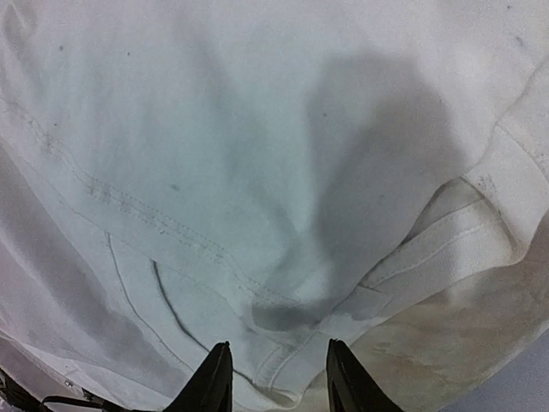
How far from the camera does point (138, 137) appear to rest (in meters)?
0.096

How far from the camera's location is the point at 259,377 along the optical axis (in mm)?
147

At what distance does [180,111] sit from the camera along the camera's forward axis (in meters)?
0.090

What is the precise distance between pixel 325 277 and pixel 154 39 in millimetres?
105

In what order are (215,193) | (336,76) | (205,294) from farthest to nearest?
(205,294) → (215,193) → (336,76)

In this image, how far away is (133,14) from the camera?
77 mm

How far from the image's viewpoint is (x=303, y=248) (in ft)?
0.342

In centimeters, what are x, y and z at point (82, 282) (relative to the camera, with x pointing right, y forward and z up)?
(-10.9, 13.6, -4.4)

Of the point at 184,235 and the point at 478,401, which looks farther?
the point at 478,401

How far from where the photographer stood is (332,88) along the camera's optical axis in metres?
0.079

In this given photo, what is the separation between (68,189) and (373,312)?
147 millimetres

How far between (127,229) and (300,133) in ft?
0.274

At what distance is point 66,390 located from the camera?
0.274 meters

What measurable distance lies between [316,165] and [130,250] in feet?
0.295

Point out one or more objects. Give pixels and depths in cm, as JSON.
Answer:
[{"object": "ribbed collar", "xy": [463, 240], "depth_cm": 9.1}]

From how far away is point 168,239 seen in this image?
0.370 ft

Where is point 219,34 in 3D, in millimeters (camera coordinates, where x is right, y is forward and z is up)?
(-17, 77, 51)

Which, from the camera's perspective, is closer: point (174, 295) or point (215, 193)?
point (215, 193)
